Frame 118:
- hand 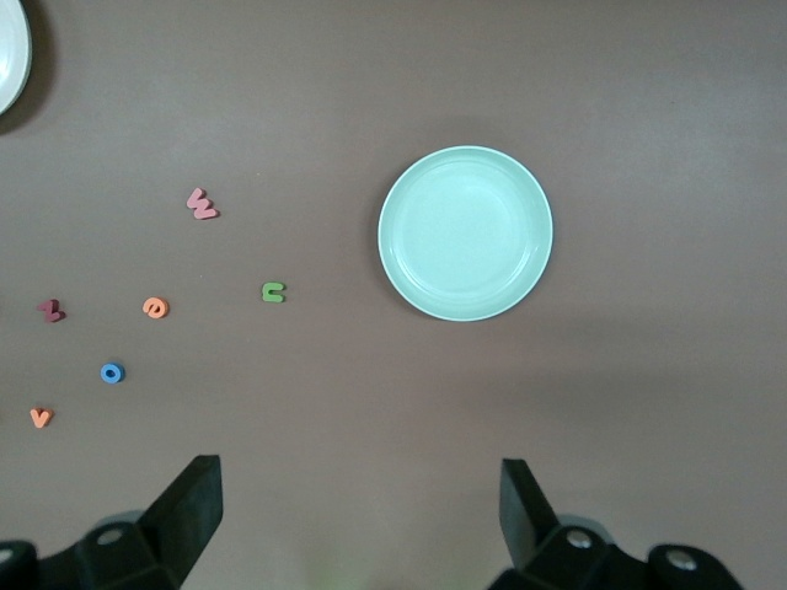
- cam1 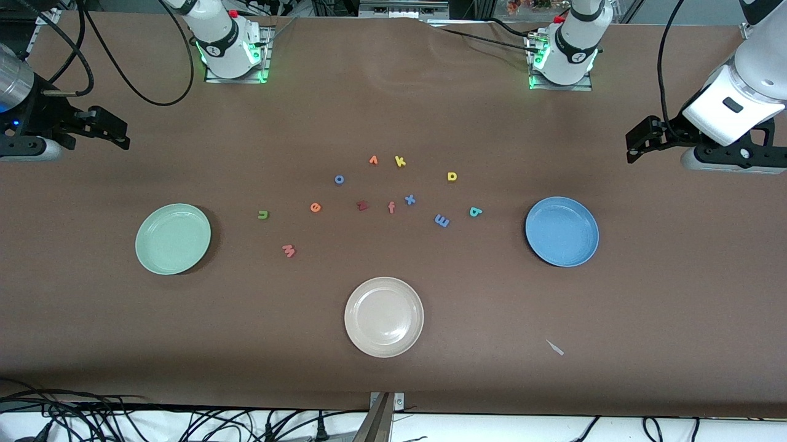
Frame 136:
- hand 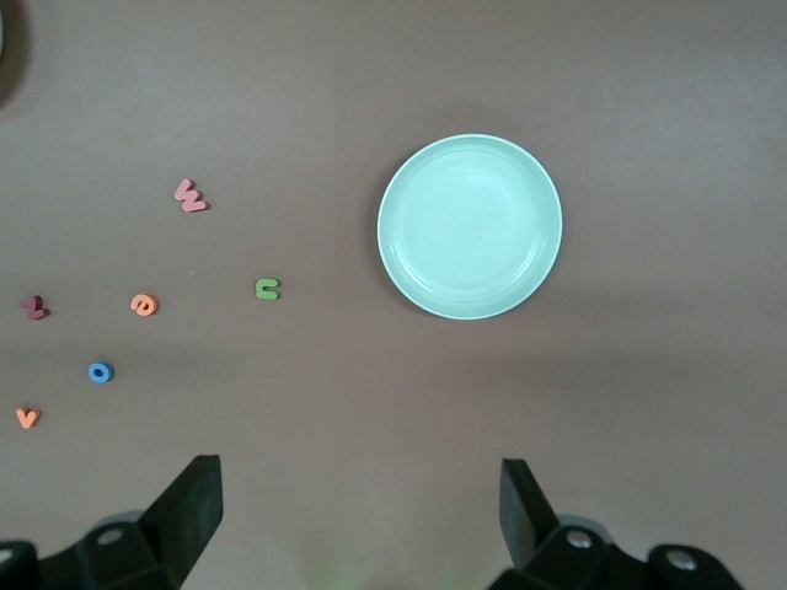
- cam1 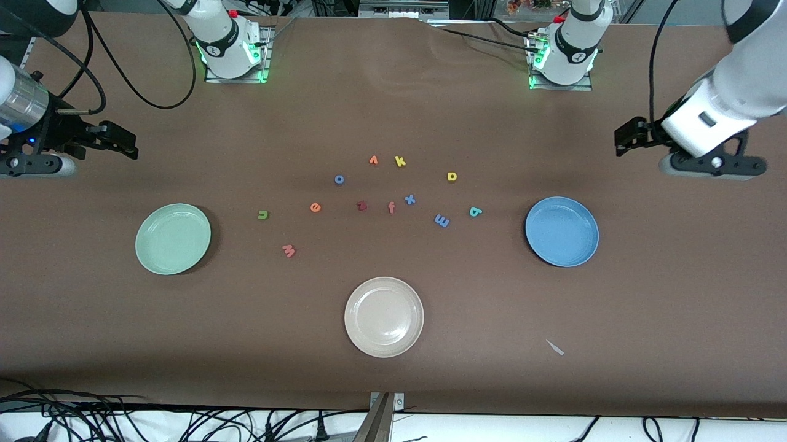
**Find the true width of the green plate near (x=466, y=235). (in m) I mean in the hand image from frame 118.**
0.198m

